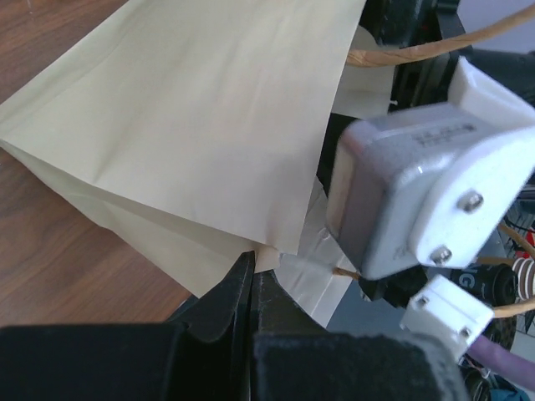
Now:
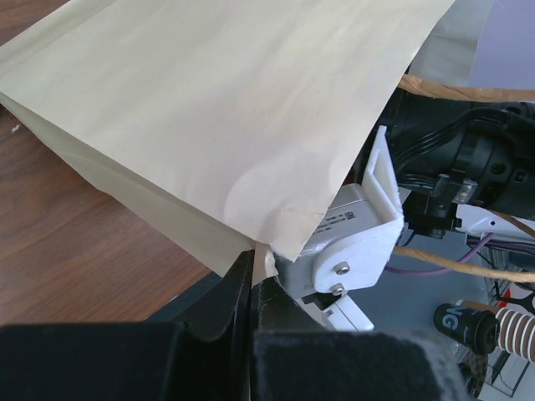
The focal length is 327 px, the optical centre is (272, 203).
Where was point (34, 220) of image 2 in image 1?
[33, 252]
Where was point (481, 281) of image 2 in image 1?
[495, 235]
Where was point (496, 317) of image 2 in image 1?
[513, 268]
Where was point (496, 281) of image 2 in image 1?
[511, 231]
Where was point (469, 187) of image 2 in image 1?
moved
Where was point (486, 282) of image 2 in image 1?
[501, 235]
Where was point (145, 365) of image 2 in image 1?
on the gripper
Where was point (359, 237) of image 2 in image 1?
moved
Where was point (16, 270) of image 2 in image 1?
[25, 301]
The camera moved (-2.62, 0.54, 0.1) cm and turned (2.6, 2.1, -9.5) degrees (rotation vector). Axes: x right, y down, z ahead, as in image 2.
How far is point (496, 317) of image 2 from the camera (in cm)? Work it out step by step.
Same point in image 1: (513, 268)
Lens distortion: small
With the camera's turn undone = (513, 268) rotated by (-2.6, -2.1, 9.5) degrees = (483, 319)
Shift in x = 483 − 496 = -13 px
Pixels from centre = 483 − 272 = 211 px
Depth = (focal length × move right − pixels from centre × move ahead) / shift = (327 × (-2.62) − 211 × 0.1) / (-13) = (-856.74 − 21.1) / (-13) = -877.84 / (-13) = 67.5 cm
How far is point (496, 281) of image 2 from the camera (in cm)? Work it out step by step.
Same point in image 1: (511, 231)
Lens distortion: small
With the camera's turn undone = (511, 231) rotated by (-2.6, -2.1, 9.5) degrees = (486, 283)
Shift in x = 486 − 496 = -10 px
Pixels from centre = 486 − 272 = 214 px
Depth = (focal length × move right − pixels from centre × move ahead) / shift = (327 × (-2.62) − 214 × 0.1) / (-10) = (-856.74 − 21.4) / (-10) = -878.14 / (-10) = 87.8 cm
